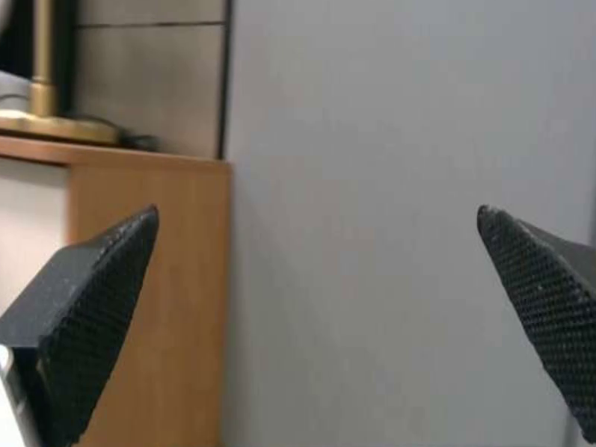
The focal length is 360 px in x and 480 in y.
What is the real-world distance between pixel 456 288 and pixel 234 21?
48.3cm

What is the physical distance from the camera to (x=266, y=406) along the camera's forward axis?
0.686 metres

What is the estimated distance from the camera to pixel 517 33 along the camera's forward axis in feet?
1.603

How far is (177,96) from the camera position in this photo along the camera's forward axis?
0.657 m

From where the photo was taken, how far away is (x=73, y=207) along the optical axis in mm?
369

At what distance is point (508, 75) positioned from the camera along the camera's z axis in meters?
0.499

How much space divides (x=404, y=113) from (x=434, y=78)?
5.5cm

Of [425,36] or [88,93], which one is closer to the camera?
[425,36]

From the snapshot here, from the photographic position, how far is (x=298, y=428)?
2.199 ft

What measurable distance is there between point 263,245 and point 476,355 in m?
0.362

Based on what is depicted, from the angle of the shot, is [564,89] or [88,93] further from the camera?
[88,93]

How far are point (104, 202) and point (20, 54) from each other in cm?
48.7

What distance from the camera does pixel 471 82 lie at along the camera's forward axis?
0.513m

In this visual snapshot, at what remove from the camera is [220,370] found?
0.714 meters

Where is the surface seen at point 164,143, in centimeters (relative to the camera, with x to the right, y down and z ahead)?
(-25.3, -11.4, 67.9)

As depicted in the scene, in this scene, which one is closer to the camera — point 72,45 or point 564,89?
point 564,89

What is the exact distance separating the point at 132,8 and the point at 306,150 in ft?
1.287

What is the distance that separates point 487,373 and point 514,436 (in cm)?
8.1

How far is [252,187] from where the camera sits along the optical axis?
63.8cm

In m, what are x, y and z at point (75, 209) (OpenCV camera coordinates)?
(-0.234, -0.011, 0.373)

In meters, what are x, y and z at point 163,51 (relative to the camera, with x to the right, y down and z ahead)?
(-0.248, -0.238, 0.653)
